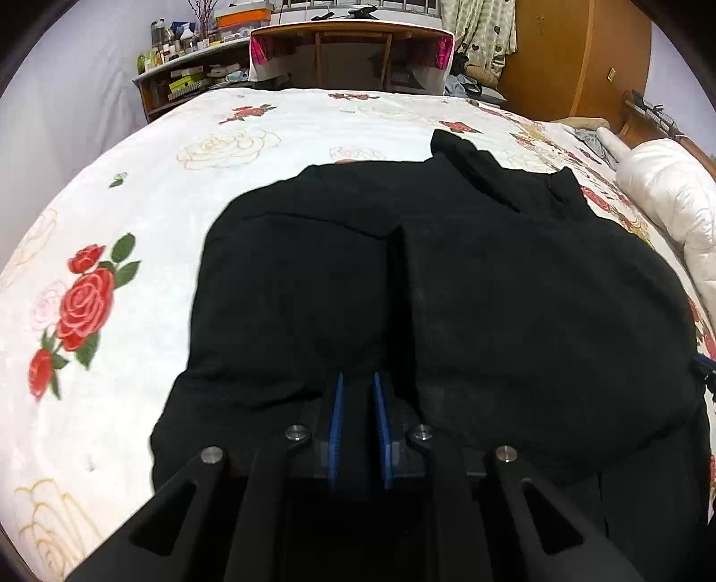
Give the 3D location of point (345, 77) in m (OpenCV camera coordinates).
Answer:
(-0.048, -1.269, 1.130)

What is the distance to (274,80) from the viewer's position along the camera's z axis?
105.8 cm

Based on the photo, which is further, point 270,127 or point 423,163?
point 270,127

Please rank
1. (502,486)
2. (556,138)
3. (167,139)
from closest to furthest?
1. (502,486)
2. (167,139)
3. (556,138)

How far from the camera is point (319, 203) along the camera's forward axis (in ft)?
0.48

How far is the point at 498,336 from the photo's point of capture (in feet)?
0.39

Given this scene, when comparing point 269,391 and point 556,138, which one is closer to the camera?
point 269,391

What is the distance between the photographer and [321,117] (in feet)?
1.53

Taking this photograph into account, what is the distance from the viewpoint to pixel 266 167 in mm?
312

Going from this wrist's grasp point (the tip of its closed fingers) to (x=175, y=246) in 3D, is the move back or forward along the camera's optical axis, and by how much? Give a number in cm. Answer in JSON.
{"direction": "forward", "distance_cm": 8.3}

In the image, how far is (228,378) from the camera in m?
0.10

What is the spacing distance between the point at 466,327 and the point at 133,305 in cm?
23.6

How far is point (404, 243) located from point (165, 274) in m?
0.20

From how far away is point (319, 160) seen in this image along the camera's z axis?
1.071 ft

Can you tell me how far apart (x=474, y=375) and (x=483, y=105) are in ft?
3.75

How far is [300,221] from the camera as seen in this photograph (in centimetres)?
13.5

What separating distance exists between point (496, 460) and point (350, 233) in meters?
0.12

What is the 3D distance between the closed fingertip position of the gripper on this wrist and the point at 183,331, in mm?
125

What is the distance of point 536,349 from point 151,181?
46.1 centimetres

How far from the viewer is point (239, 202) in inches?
5.81

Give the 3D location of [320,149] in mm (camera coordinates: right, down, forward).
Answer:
(-49, -230, 352)

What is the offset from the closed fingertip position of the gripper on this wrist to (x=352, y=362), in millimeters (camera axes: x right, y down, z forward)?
(0, -11, -13)

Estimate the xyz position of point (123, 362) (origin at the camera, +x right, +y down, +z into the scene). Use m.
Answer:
(-0.164, 0.040, 0.142)

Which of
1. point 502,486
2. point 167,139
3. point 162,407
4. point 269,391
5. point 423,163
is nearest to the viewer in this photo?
point 502,486

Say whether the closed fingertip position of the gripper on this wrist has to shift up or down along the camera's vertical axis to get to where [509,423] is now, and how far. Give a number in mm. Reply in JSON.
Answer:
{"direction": "down", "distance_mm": 20}

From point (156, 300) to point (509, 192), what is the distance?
317mm

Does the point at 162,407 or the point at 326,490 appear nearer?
the point at 326,490
